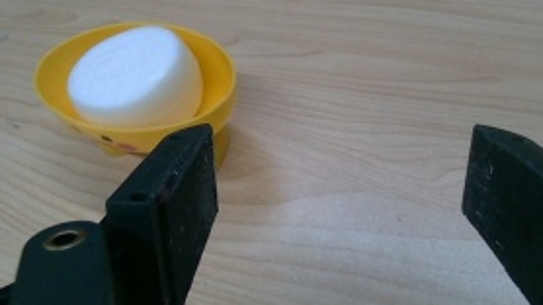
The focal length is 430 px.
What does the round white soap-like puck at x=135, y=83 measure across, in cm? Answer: 6.6 cm
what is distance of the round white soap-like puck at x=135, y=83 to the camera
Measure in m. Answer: 0.206 m
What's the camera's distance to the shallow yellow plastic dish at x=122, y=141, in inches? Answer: 8.1 in
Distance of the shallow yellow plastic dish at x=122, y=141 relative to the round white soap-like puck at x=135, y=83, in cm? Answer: 2.9 cm
